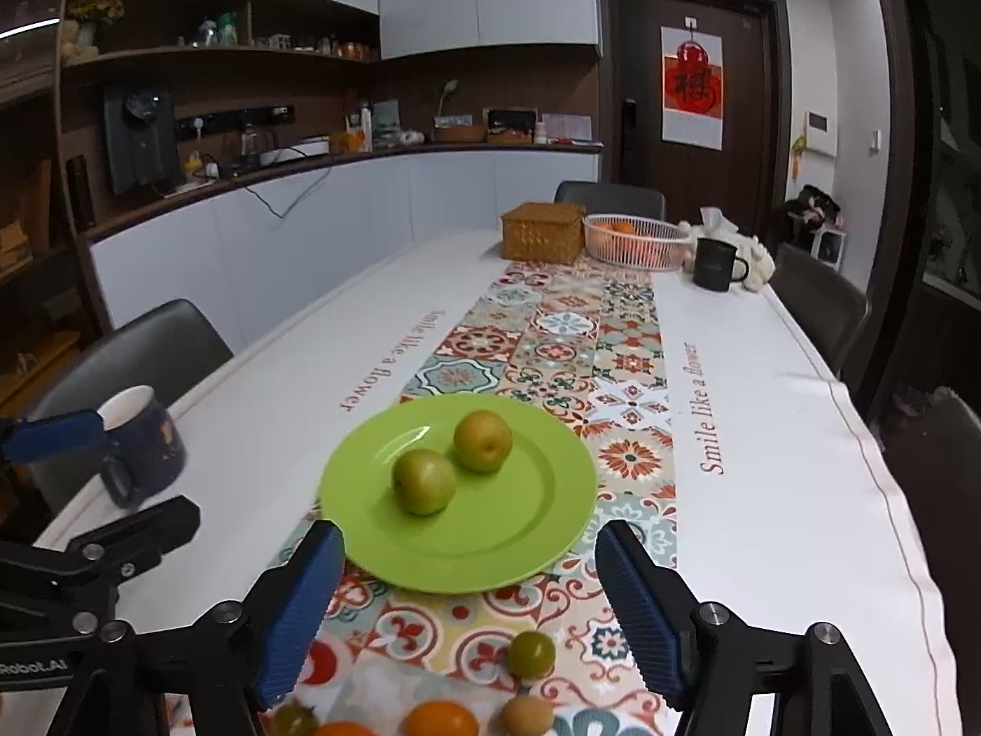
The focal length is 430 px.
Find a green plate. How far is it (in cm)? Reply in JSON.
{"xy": [512, 521], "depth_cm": 31.6}
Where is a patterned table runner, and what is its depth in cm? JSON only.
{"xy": [570, 341], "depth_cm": 56.5}
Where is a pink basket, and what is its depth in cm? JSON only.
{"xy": [656, 246], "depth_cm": 79.2}
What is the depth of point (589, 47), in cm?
134.4
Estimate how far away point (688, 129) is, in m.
1.686
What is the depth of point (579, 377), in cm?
48.7
